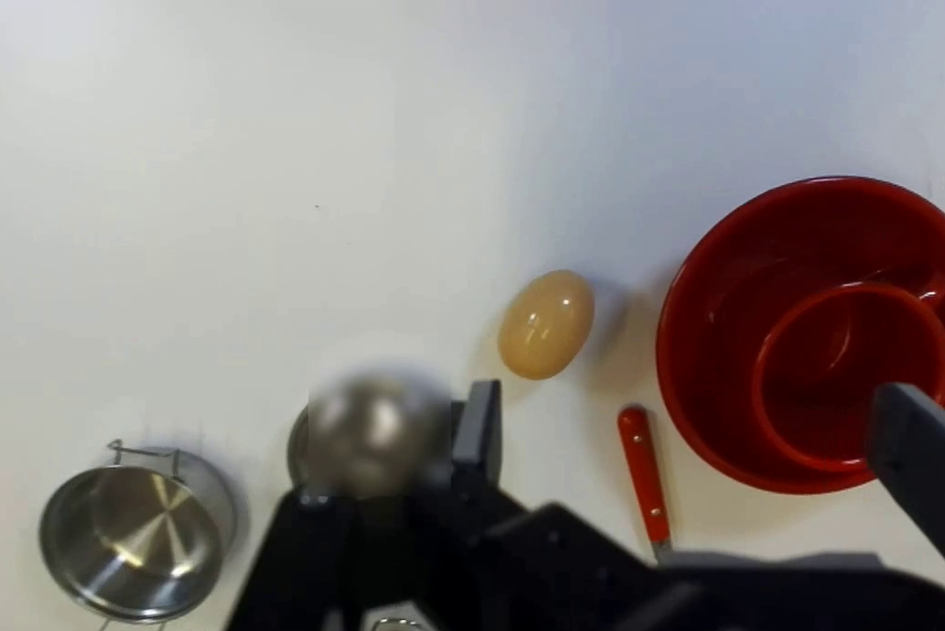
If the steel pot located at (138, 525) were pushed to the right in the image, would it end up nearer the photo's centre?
Yes.
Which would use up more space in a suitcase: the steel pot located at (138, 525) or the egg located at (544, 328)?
The steel pot.
